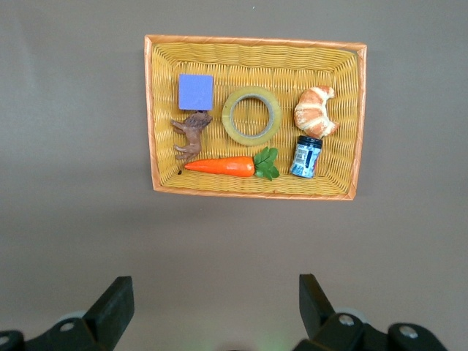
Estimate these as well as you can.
Q1. How far forward, along the gripper's axis, is the tape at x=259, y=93 from the tips of the jaws?
[a] 39.5 cm
[b] 18.6 cm
A1. a

Q2. To line the hand up with the tape, how far left or right, and how far up or down?
[a] 5.9 cm to the right / 17.4 cm down
[b] 5.9 cm to the right / 17.4 cm up
[c] 5.9 cm to the left / 17.4 cm up
[d] 5.9 cm to the left / 17.4 cm down
A2. b

